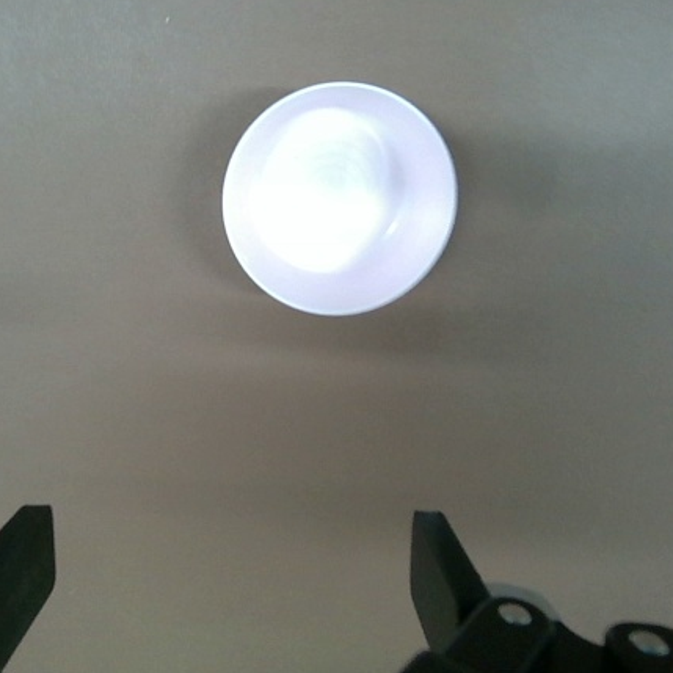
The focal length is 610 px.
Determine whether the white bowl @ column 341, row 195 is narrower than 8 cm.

No.

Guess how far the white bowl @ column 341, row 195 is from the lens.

Around 34.6 cm.

